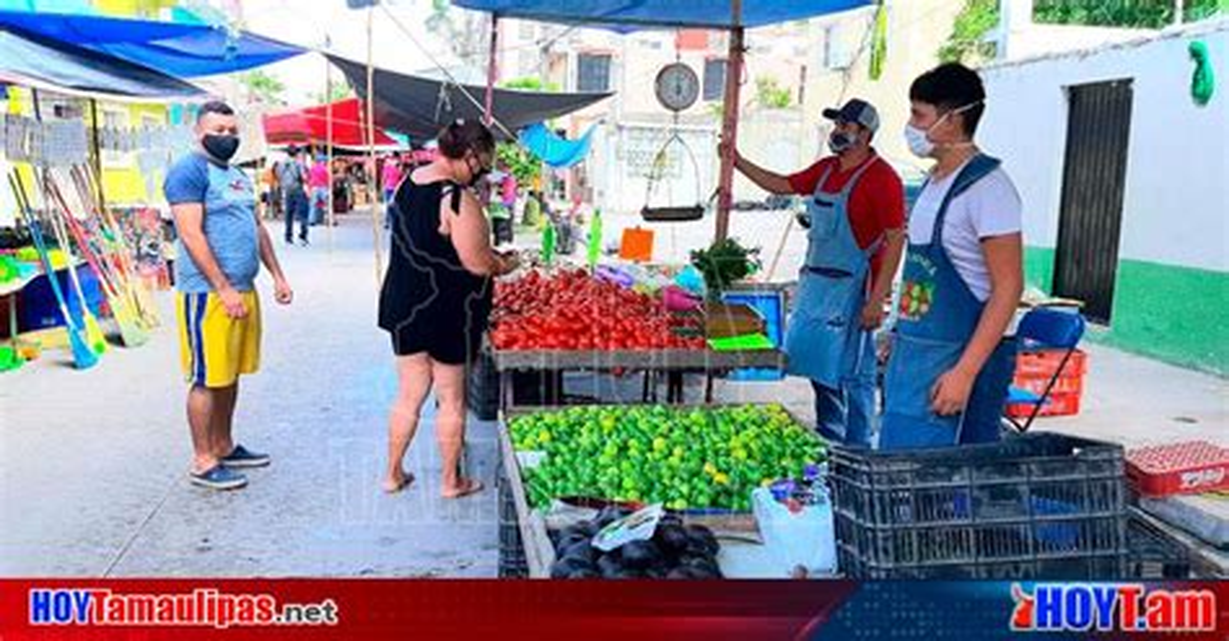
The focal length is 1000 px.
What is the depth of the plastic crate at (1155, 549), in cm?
219.5
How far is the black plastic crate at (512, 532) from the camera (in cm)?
344.7
